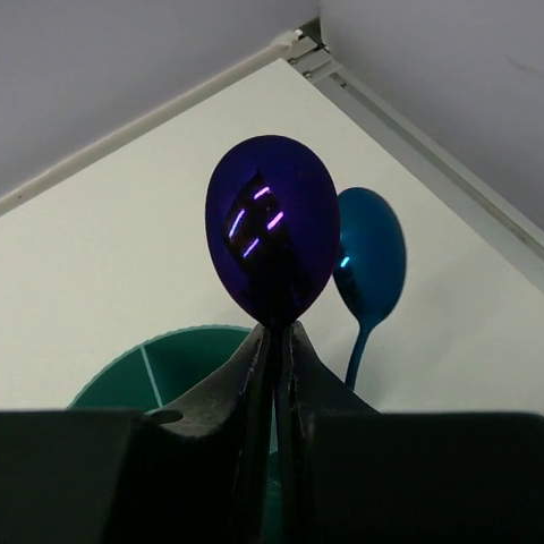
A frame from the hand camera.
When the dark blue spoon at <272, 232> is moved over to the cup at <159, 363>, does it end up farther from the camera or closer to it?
farther
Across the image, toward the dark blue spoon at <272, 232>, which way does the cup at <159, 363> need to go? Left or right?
right
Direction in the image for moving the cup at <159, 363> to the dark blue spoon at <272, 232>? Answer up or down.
up
